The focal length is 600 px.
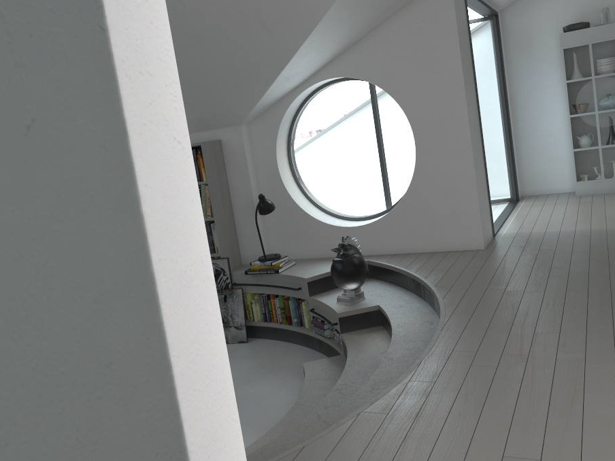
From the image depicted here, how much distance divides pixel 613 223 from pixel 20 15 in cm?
595

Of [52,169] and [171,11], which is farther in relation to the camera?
[171,11]

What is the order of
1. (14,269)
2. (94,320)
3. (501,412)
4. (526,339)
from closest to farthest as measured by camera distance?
1. (14,269)
2. (94,320)
3. (501,412)
4. (526,339)

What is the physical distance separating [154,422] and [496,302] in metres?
3.37

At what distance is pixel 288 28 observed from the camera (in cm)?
466

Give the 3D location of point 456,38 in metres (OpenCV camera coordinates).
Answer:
(1.30, -1.68, 5.22)

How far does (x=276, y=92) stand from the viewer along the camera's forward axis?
5.72m

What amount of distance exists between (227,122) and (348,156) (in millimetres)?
20339

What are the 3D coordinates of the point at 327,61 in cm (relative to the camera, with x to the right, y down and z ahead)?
(19, -161, 568)

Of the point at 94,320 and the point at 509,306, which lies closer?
the point at 94,320

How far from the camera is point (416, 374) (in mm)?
3081

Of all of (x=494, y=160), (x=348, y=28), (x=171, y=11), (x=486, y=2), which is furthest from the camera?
(x=494, y=160)

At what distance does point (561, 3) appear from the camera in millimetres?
7467

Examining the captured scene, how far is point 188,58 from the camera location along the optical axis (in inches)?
204

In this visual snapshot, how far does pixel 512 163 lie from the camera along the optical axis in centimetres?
779

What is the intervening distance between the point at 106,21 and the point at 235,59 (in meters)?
4.36

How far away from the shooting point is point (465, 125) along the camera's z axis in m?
5.34

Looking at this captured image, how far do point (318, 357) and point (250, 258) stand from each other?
1501mm

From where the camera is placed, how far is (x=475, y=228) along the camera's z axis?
5.50 metres

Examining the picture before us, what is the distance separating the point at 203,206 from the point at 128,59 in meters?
5.26

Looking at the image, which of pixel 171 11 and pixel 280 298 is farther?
pixel 280 298

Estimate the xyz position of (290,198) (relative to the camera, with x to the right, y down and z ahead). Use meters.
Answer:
(-0.17, -0.33, 6.24)

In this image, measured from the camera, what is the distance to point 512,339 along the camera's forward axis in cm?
334
